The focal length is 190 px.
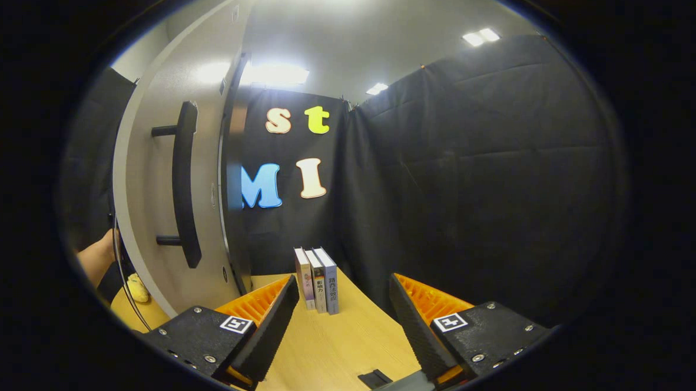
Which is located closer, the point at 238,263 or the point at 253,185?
the point at 238,263

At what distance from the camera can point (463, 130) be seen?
2.056 feet

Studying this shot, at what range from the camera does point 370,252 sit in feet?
3.61

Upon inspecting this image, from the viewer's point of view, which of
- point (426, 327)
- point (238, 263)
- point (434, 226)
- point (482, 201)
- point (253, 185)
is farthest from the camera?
point (253, 185)

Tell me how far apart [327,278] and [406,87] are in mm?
1122

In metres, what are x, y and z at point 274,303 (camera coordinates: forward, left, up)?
(0.097, 0.047, -0.080)

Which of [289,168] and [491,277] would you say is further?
[289,168]

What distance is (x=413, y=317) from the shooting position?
8.4cm

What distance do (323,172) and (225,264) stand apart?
3.273 feet

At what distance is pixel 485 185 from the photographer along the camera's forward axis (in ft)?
1.86

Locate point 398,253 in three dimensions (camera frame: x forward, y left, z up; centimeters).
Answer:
(95.4, -27.7, -35.4)

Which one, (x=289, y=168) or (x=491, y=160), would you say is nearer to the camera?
(x=491, y=160)

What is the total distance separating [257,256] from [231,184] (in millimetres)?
768

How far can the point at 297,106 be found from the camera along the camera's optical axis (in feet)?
4.09

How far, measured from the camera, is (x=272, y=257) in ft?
3.43

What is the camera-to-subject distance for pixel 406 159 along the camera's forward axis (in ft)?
3.06

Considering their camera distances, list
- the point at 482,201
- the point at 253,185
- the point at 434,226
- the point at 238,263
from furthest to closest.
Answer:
the point at 253,185, the point at 434,226, the point at 482,201, the point at 238,263

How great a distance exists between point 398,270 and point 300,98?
4.973ft

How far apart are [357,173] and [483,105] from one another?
0.92m

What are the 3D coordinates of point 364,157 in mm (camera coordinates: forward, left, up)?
(1242, -114, 292)

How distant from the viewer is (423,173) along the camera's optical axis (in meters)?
0.83

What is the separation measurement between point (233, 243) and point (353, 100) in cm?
161.3

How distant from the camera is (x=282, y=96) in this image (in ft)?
3.91
